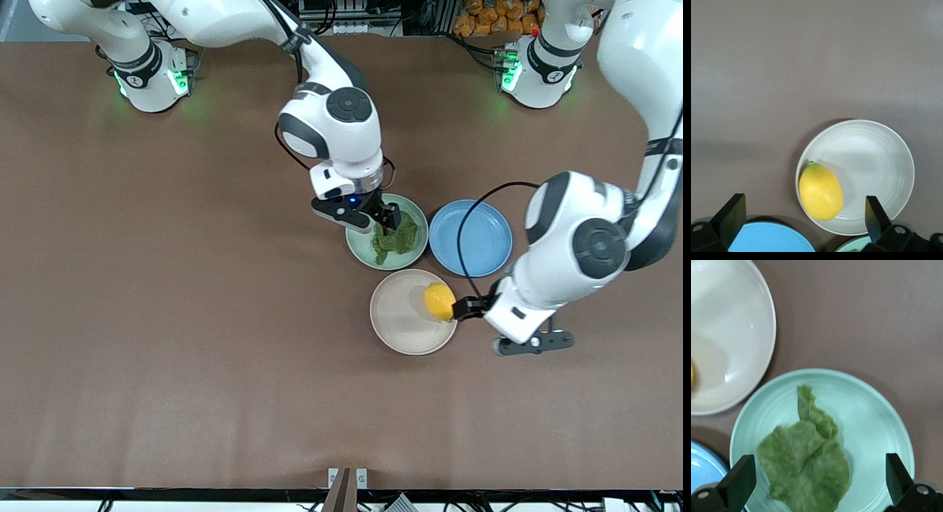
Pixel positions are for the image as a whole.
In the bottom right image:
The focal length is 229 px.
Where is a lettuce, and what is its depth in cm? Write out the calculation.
Pixel: (805, 466)
Endpoints: (762, 466), (839, 442)
Apparent span = √((839 - 762)² + (466 - 442)²) = 81 px
Real span ≈ 9.0 cm
Distance from the camera = focal length · real span / apparent span = 229 · 9.0 / 81 = 25.4 cm
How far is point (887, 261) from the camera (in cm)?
24.1
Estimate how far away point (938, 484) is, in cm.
24.0
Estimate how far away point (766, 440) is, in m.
0.255
